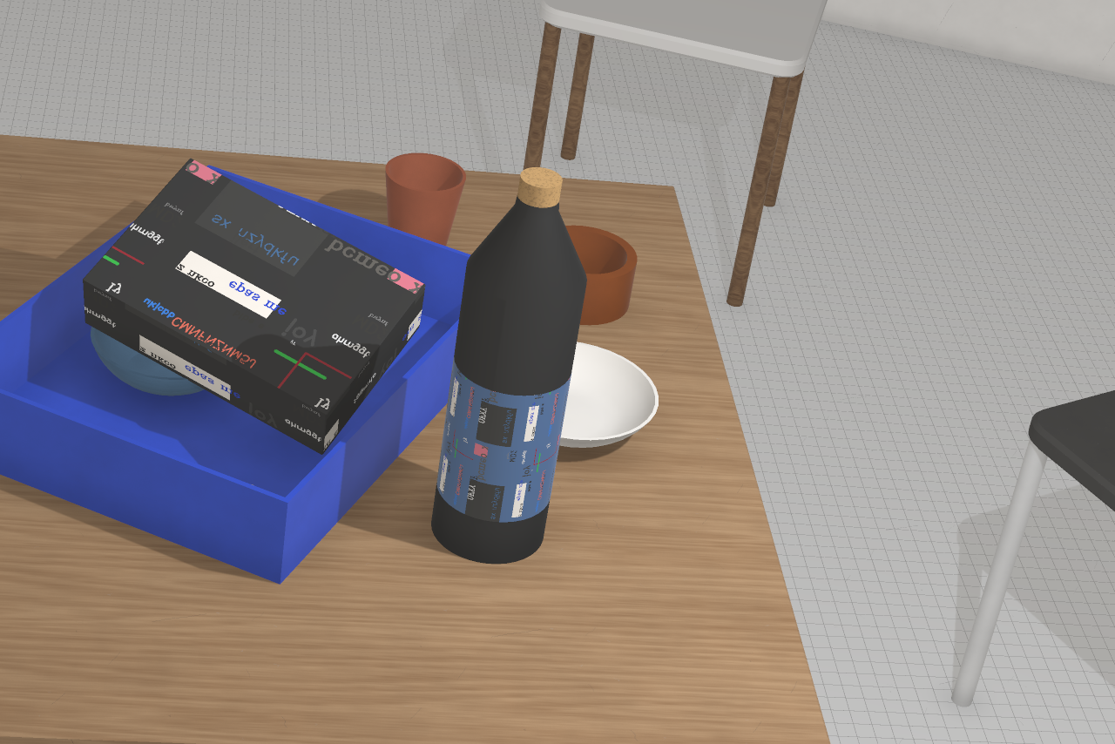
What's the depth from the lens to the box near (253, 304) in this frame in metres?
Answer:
~1.83 m
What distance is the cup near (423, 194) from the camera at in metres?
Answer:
~2.08 m
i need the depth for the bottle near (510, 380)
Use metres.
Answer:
~1.69 m
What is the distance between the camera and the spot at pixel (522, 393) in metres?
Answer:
~1.69 m
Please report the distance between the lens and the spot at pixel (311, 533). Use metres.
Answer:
~1.75 m
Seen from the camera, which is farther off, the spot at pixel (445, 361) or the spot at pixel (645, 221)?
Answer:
the spot at pixel (645, 221)
